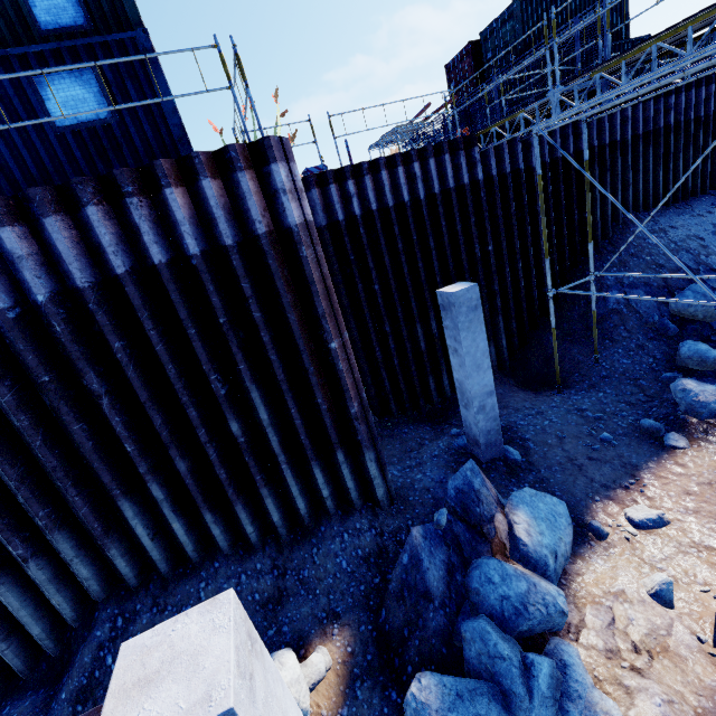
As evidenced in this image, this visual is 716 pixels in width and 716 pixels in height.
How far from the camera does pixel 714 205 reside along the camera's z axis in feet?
43.3

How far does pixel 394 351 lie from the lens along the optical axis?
1110 centimetres

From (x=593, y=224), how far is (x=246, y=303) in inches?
500

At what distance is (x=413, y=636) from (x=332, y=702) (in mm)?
1443

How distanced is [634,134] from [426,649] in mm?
16052

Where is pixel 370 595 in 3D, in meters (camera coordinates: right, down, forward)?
(0.22, 4.13, 6.22)

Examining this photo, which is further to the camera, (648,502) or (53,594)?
(648,502)

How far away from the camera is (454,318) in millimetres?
7340

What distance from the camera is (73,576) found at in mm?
5863

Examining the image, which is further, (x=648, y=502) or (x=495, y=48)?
(x=495, y=48)

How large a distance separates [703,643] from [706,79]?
1753 cm

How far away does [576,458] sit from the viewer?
26.7ft

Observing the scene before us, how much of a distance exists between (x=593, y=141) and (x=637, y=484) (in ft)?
35.3

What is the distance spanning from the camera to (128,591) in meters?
6.09

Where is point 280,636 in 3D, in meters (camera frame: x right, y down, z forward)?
(-1.28, 4.58, 5.89)

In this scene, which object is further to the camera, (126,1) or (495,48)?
(495,48)

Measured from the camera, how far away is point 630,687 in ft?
14.1

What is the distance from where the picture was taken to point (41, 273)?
4707mm

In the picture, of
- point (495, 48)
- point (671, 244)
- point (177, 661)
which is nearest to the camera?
point (177, 661)

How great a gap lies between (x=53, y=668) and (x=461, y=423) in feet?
32.6

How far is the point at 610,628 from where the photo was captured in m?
4.88

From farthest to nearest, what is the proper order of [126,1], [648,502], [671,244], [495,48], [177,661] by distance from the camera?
1. [495,48]
2. [671,244]
3. [126,1]
4. [648,502]
5. [177,661]

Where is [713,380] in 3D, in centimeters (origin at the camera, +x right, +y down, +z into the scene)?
(883, 57, 890)
